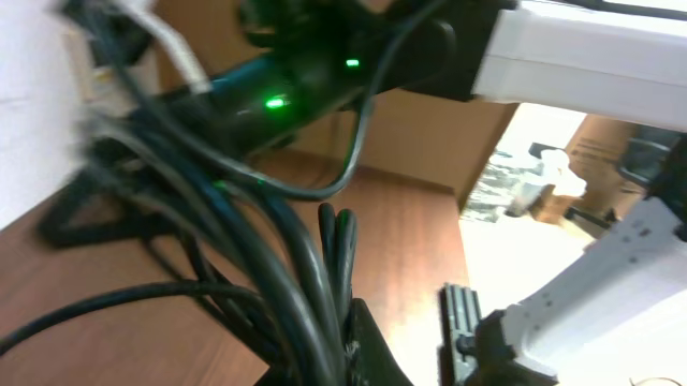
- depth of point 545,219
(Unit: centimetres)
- Approximately 241.2 centimetres.
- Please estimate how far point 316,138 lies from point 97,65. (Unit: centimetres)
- Roughly 48.0 centimetres.
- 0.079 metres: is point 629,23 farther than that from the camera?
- Yes
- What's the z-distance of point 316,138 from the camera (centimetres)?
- Point 316,138 sits about 90.5 centimetres away.
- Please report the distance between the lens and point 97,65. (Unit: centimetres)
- 65.9 centimetres from the camera.
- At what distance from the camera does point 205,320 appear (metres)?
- About 0.506 metres.
